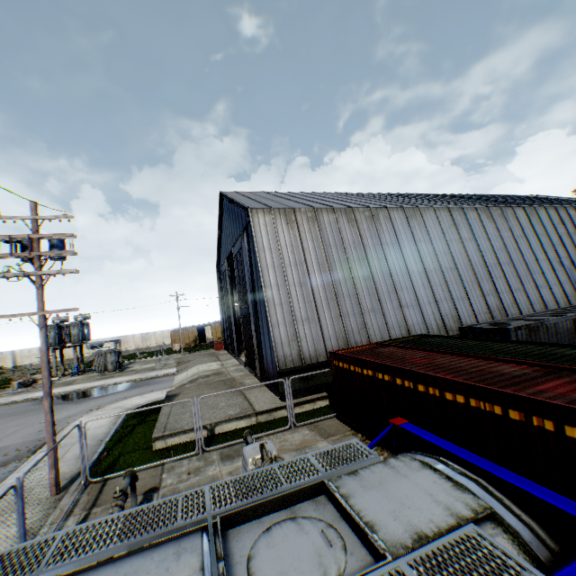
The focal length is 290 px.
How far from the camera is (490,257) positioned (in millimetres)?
22219

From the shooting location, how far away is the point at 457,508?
294 centimetres

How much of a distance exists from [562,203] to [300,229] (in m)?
28.9

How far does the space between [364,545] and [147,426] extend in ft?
49.6

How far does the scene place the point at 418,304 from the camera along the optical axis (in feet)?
61.5

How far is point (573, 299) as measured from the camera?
76.8 feet

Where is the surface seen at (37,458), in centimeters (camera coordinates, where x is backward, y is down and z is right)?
(-1258, 745, -1095)

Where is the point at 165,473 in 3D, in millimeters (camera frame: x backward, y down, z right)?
(-9984, 6443, -4259)

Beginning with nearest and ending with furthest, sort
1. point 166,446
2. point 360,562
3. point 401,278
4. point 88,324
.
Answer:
1. point 360,562
2. point 166,446
3. point 401,278
4. point 88,324

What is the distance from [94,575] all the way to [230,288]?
103 feet

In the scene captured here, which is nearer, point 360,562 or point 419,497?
point 360,562

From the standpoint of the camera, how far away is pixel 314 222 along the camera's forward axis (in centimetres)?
1853

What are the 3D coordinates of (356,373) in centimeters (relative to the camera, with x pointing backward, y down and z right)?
(-1091, 322, 261)

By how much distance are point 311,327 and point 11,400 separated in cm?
2839

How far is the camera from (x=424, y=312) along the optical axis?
18.7 meters

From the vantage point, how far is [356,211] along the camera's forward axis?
1988cm

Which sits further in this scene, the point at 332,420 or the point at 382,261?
the point at 382,261

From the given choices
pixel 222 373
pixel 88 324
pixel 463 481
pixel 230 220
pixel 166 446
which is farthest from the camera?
pixel 88 324

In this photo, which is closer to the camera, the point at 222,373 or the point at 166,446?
the point at 166,446

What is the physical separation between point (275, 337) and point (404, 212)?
13541mm

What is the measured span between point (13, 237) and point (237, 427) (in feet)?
36.6

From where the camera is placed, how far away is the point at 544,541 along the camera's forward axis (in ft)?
8.84

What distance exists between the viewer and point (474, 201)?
91.9ft
